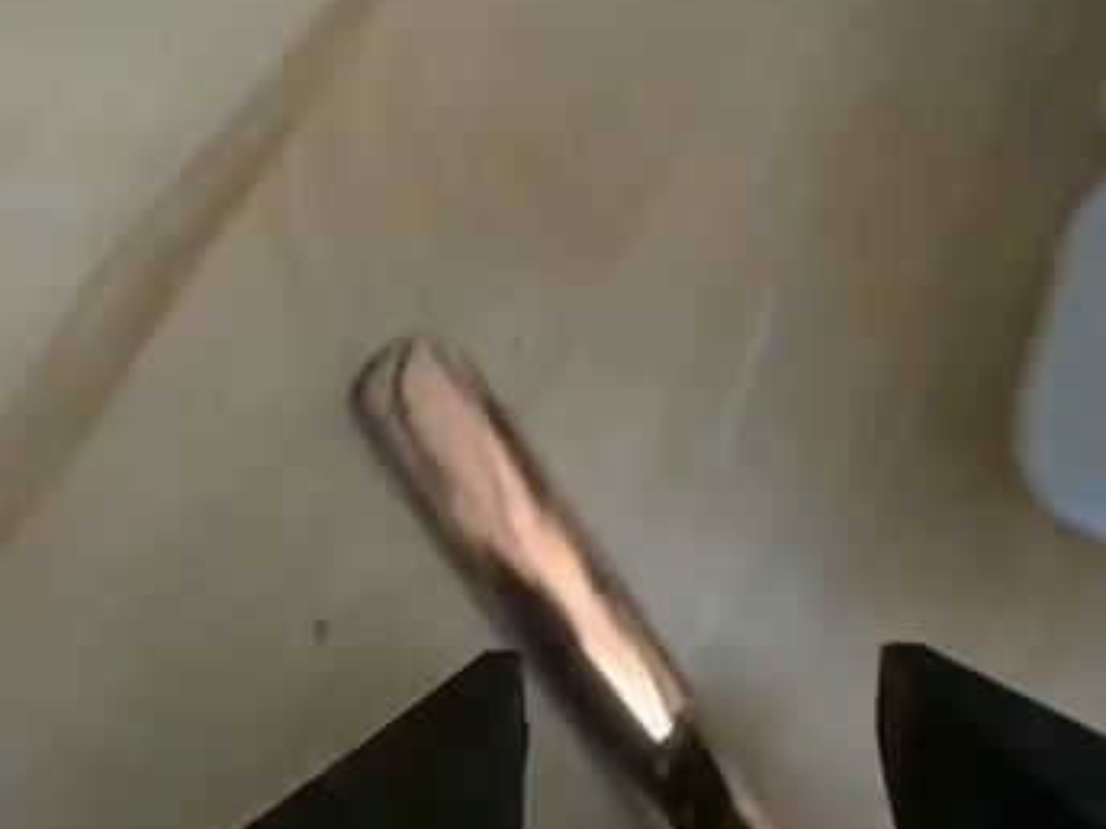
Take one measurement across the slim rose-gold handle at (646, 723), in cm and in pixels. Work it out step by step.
True size ≈ 1.3 cm
Opposite edges: (602, 753), (690, 694)
Apparent size = √((690 − 602)² + (753 − 694)²) = 106 px
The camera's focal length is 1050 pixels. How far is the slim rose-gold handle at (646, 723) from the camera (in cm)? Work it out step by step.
Depth = focal length × true size ÷ apparent size = 1050 × 1.3 ÷ 106 = 12.9 cm
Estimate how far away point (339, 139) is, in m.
0.14
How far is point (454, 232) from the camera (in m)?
0.14
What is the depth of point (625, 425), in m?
0.14
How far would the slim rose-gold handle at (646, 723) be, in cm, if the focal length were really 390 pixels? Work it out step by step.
Depth = focal length × true size ÷ apparent size = 390 × 1.3 ÷ 106 = 4.8 cm
